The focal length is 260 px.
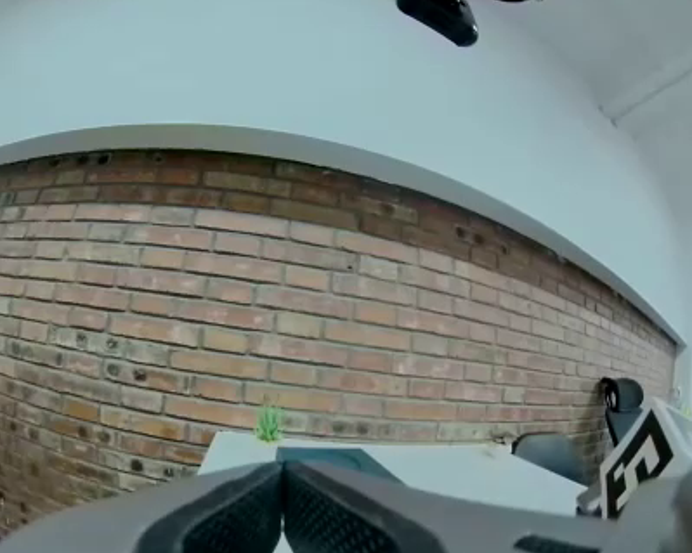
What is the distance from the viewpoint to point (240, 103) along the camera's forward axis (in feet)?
1.764

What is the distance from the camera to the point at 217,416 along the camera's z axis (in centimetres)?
48.2

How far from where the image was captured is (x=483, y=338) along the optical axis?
75.9cm

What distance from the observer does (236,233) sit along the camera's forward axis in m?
0.604

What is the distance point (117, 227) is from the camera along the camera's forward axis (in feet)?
1.682

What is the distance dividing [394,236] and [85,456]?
1.010 m

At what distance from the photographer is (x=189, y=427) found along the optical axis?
45.4 cm

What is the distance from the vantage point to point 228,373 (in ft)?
1.692

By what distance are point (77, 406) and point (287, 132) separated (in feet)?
2.715

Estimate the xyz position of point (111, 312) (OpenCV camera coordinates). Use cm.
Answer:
(-54.8, 6.1, 46.0)

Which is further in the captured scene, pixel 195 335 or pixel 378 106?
pixel 378 106

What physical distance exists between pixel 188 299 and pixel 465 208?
2.776 feet

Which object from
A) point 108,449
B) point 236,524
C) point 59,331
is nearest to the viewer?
point 236,524

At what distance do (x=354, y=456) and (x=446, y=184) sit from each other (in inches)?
25.94

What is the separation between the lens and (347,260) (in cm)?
67.4

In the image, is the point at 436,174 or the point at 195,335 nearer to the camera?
the point at 195,335

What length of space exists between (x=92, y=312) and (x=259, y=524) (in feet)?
2.253

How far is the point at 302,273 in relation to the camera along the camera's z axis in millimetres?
630

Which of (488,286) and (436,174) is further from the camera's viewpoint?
(488,286)

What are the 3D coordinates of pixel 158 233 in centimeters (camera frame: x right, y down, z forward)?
(-44.6, -12.8, 54.4)

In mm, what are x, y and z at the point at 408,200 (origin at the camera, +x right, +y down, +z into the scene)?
(181, -220, 780)

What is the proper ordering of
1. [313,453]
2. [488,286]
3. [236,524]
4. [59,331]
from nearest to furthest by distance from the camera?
1. [236,524]
2. [313,453]
3. [59,331]
4. [488,286]

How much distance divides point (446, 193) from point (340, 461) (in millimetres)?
694
